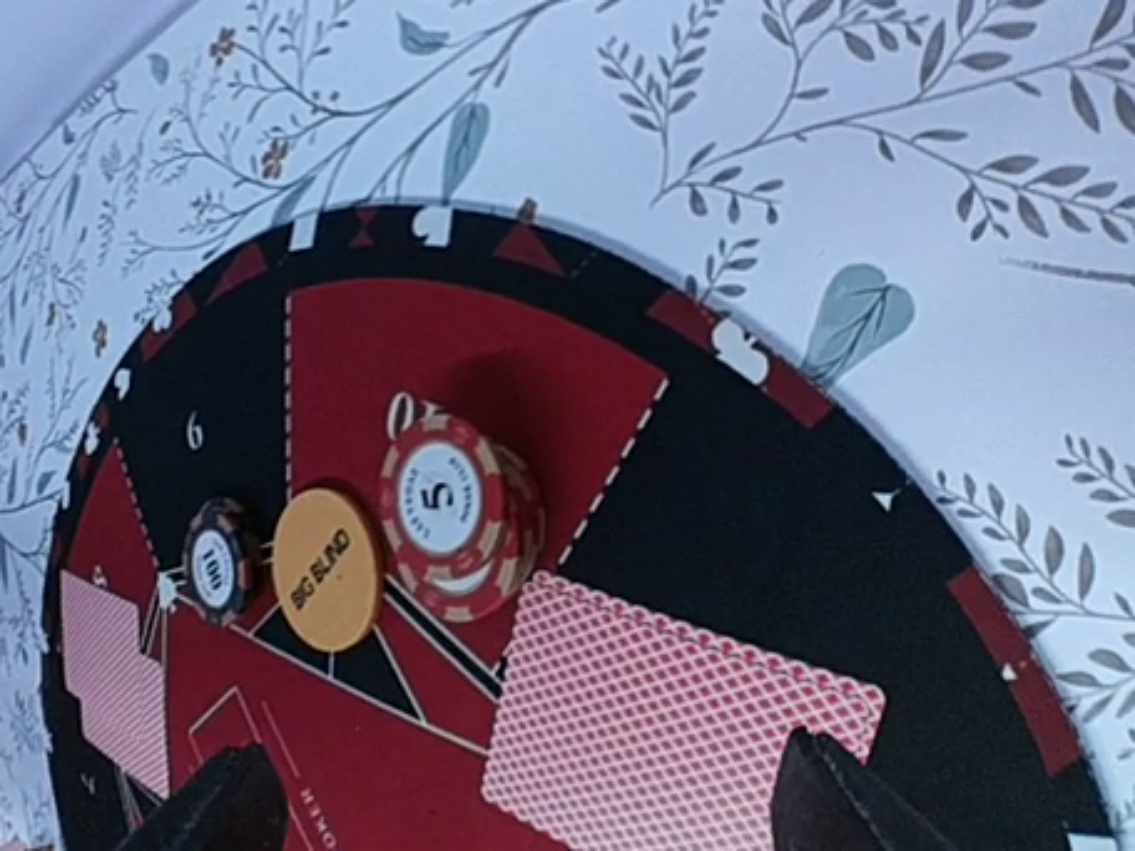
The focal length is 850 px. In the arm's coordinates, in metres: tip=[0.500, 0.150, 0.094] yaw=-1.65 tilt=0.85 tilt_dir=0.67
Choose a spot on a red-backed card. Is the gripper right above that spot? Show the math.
Red-backed card: pixel (643, 730)
Going straight down, the gripper lands at: (781, 651)
Offset right in the picture ≈ -0.032 m
Offset up in the picture ≈ -0.021 m
Picture right, in the arm's axes = (cos(yaw), sin(yaw)) = (cos(-1.65), sin(-1.65)) = (-0.079, -0.997)
Picture up, in the arm's axes = (-sin(yaw), cos(yaw)) = (0.997, -0.079)
Move = offset right * picture right + offset up * picture up = -0.032 * (-0.079, -0.997) + (-0.021) * (0.997, -0.079) = (-0.018, 0.034) m
Target = tip + move = (0.500, 0.150) + (-0.018, 0.034) = (0.482, 0.184) m
Distance to move = sqrt((-0.018)^2 + 0.034^2) = 0.038 m
Lined up (within 0.02 m)? 0.038 >= 0.02, so no
